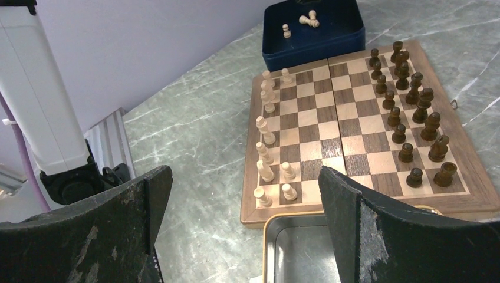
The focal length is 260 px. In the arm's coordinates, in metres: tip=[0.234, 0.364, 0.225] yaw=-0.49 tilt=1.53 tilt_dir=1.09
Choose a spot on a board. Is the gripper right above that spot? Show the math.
Board: at (327, 121)
Spot straight below the gripper: (307, 258)
Gap right in the picture ≈ 0.059 m
Gap up in the picture ≈ 0.181 m
Picture right, in the arm's axes = (cos(yaw), sin(yaw)) = (cos(-0.49), sin(-0.49)) = (0.882, -0.471)
Picture up, in the arm's axes = (-sin(yaw), cos(yaw)) = (0.471, 0.882)
Move = gap right × picture right + gap up × picture up = 0.059 × (0.882, -0.471) + 0.181 × (0.471, 0.882) = (0.137, 0.132) m
New position = tip + move = (0.234, 0.364) + (0.137, 0.132) = (0.371, 0.496) m
Length of the move = √(0.137² + 0.132²) = 0.190 m
Lined up (within 0.02 m)? 0.190 ≥ 0.02, so no
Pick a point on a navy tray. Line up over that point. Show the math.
Navy tray: at (330, 40)
Spot straight below the gripper: (307, 258)
Gap right in the picture ≈ 0.093 m
Gap up in the picture ≈ 0.326 m
Picture right, in the arm's axes = (cos(yaw), sin(yaw)) = (cos(-0.49), sin(-0.49)) = (0.882, -0.471)
Picture up, in the arm's axes = (-sin(yaw), cos(yaw)) = (0.471, 0.882)
Move = gap right × picture right + gap up × picture up = 0.093 × (0.882, -0.471) + 0.326 × (0.471, 0.882) = (0.236, 0.244) m
New position = tip + move = (0.234, 0.364) + (0.236, 0.244) = (0.470, 0.608) m
Length of the move = √(0.236² + 0.244²) = 0.339 m
Lined up to begin with (within 0.02 m)? 0.339 ≥ 0.02, so no
